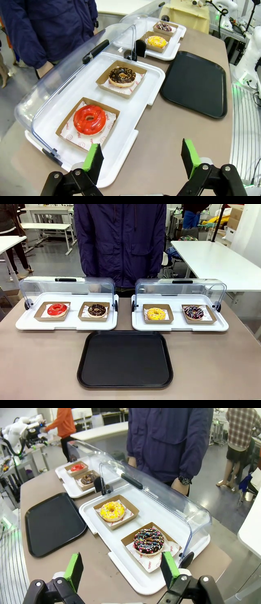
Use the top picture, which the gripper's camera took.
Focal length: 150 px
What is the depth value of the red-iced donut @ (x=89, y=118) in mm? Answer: About 402 millimeters
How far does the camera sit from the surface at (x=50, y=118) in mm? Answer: About 424 millimeters
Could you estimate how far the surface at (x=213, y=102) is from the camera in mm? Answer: About 494 millimeters
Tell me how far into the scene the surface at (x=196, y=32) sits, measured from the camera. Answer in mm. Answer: About 884 millimeters
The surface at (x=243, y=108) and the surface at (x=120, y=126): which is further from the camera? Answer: The surface at (x=243, y=108)
